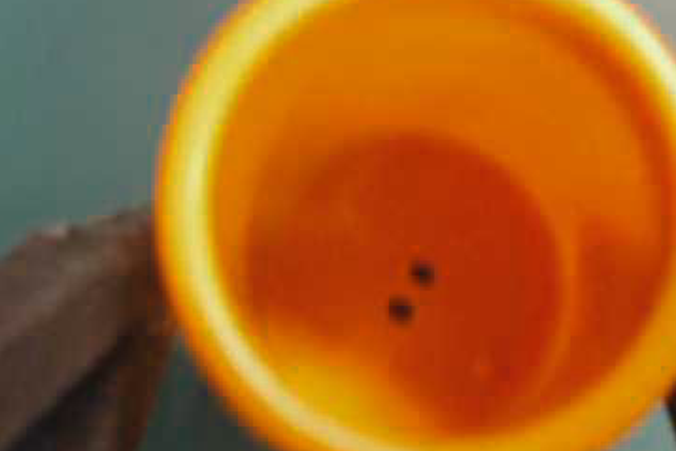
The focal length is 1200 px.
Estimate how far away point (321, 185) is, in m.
0.176
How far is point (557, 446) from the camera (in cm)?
11.7
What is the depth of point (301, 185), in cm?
17.1
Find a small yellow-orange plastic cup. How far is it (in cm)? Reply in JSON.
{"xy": [440, 185], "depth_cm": 18.0}
